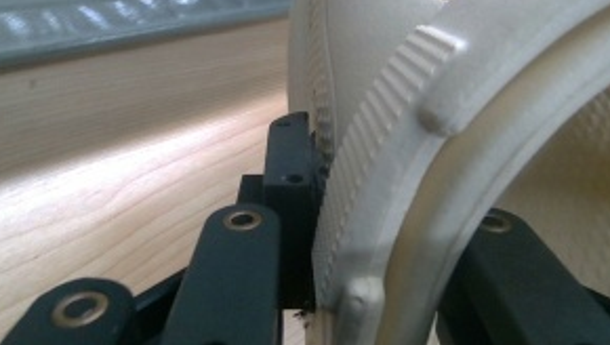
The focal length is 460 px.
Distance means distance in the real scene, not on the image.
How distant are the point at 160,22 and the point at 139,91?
0.05 metres

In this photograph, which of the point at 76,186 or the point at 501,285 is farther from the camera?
the point at 76,186

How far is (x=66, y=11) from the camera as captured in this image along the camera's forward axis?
9.36 inches

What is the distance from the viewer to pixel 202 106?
272 millimetres

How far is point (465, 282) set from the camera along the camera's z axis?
0.07 metres

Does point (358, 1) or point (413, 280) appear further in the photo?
point (358, 1)

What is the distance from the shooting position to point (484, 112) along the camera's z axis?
6.3 cm

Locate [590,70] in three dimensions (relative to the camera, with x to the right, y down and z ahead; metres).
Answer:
(0.039, -0.014, 0.061)

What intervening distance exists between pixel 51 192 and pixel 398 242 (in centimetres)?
19.1

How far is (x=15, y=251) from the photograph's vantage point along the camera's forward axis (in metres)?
0.19

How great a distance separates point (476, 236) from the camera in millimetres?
74

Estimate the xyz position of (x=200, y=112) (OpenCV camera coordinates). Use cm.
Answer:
(-6.1, -3.5, 26.9)

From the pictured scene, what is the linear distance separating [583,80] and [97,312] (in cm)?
7.3

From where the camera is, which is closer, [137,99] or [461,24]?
[461,24]

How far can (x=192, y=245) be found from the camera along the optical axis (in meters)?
0.24

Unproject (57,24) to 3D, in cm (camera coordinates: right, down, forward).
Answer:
(-12.7, -7.6, 23.3)

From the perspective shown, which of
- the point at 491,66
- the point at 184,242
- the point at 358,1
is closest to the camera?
the point at 491,66

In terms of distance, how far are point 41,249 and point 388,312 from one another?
0.18m

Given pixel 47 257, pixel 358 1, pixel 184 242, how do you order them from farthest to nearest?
1. pixel 184 242
2. pixel 47 257
3. pixel 358 1

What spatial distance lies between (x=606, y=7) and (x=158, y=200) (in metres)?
0.22

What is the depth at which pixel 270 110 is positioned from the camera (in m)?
0.30

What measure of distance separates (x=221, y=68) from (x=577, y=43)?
0.819ft

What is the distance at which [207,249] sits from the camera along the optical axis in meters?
0.07
